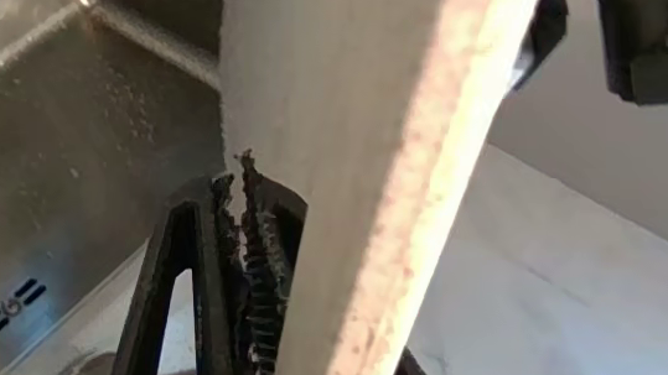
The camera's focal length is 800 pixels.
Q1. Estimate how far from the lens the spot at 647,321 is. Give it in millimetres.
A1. Somewhere near 671mm.

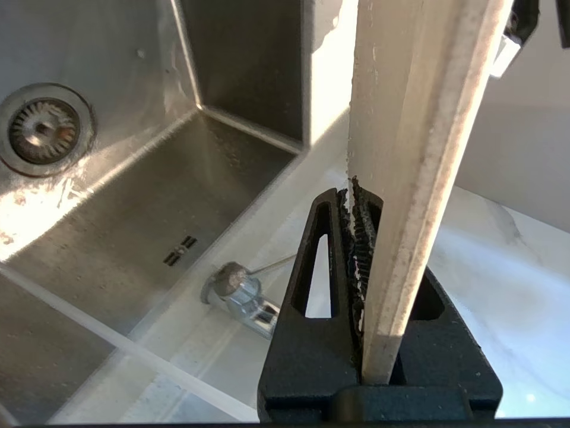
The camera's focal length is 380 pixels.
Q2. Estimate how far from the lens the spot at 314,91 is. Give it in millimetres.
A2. Somewhere near 541mm.

